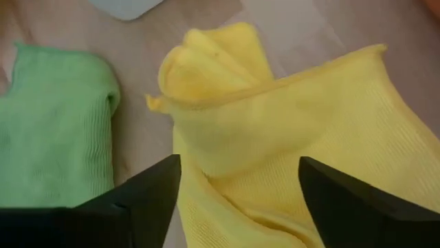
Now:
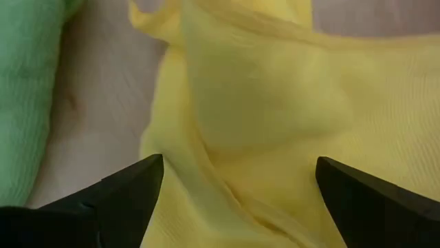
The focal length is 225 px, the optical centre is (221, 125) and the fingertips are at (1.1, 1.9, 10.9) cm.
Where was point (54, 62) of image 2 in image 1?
[110, 144]
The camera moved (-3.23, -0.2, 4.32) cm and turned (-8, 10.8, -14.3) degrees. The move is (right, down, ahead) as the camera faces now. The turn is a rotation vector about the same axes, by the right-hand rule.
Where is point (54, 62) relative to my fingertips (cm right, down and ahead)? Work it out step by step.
Match in image 1: (110, 144)
Lens distortion: small
Without the rotation = (110, 144) rotated by (8, -10.8, 14.3) degrees = (53, 76)
Parallax in y = 76 − 62 = 14 px
Pixels from centre = 76 − 125 = -49 px
Depth = (focal length × move down − pixels from centre × move ahead) / parallax = (225 × (-0.2) − (-49) × 4.32) / 14 = (-45 − (-211.68)) / 14 = 166.68 / 14 = 11.9 cm
Right of the camera = (x − centre x) × depth / focal length = (54 − 221) × 11.9 / 225 = -8.8 cm
Down from the camera = (y − centre y) × depth / focal length = (62 − 125) × 11.9 / 225 = -3.3 cm
From the fingertips = (right, down, depth) − fingertips = (-8.8, -3.3, 11.9) − (1.1, 1.9, 10.9) = (-9.9, -5.2, 1.0) cm
Would closing now pinch that exact spot? no
